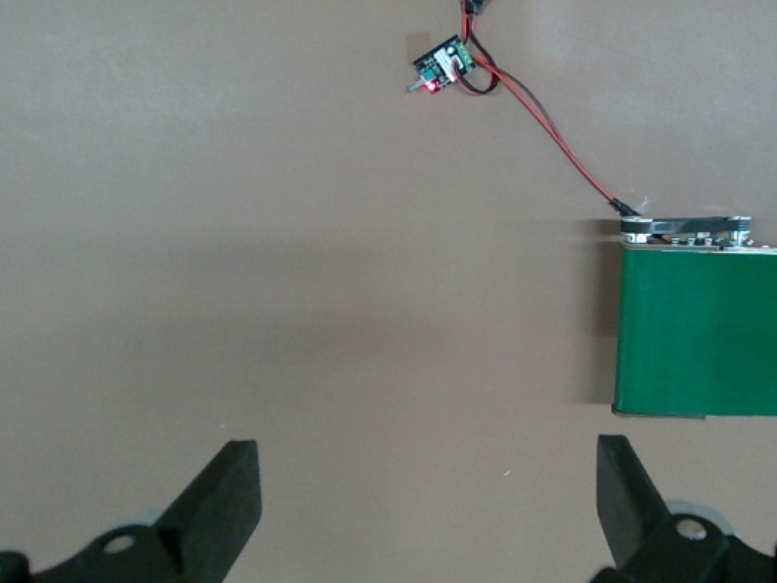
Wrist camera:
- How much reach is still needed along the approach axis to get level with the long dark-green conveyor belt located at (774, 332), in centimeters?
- 32.8 centimeters more.
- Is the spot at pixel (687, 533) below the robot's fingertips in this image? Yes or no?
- Yes.
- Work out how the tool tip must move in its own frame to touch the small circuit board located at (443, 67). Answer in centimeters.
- The TCP reaches the small circuit board located at (443, 67) after a tool-frame translation of 1.3 centimeters to the left, 18.5 centimeters up and 38.9 centimeters forward.
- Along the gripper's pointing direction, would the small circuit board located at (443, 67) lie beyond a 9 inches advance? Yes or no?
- Yes.
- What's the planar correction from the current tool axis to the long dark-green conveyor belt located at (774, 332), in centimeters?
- Move the gripper 27.7 centimeters to the right and 5.2 centimeters down.
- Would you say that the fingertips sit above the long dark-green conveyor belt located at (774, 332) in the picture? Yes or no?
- No.
